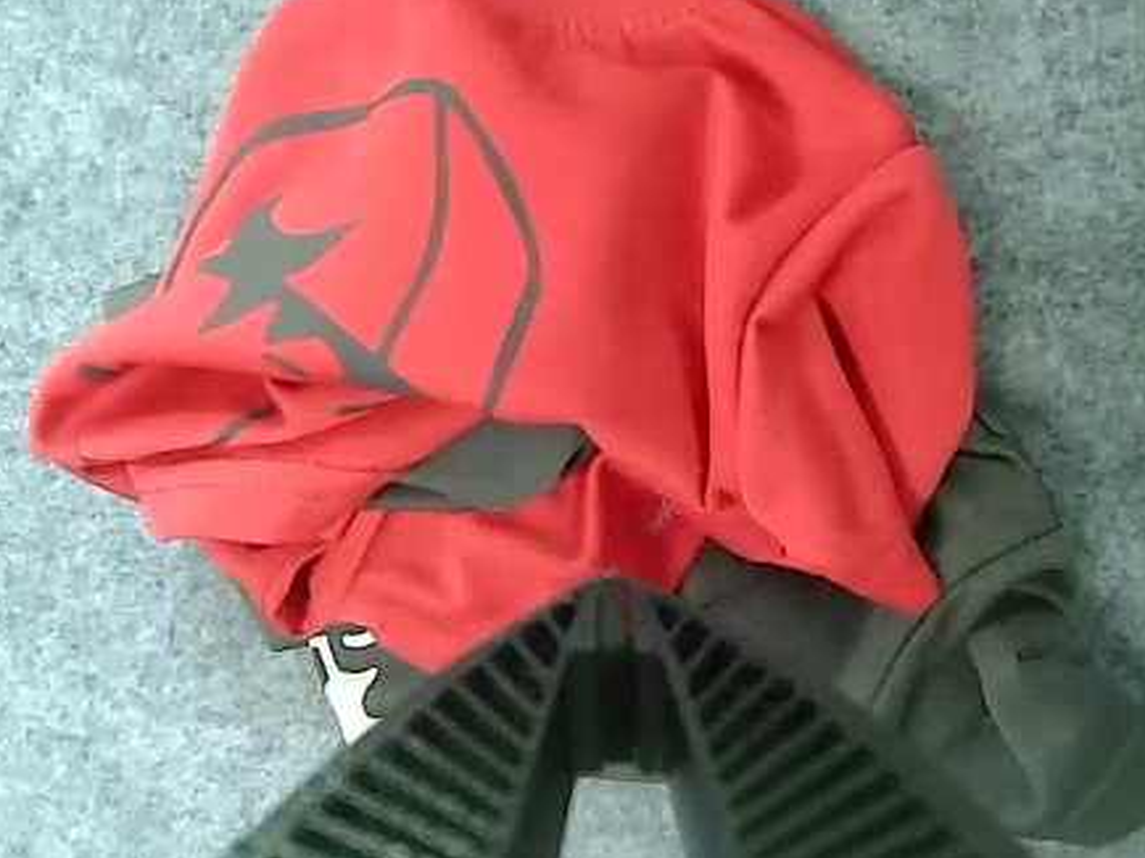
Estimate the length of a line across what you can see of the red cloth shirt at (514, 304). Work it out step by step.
True span: about 18.2 cm
Opposite edges: (55, 359), (964, 252)
Apparent span = sqrt((964 - 55)^2 + (359 - 252)^2) = 915 px
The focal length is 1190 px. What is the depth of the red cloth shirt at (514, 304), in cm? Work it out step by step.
Depth = focal length * true span / apparent span = 1190 * 18.2 / 915 = 23.7 cm
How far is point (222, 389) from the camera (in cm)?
22.9
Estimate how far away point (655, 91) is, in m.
0.24
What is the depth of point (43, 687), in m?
0.30
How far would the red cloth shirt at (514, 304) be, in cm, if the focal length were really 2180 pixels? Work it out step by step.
Depth = focal length * true span / apparent span = 2180 * 18.2 / 915 = 43.4 cm
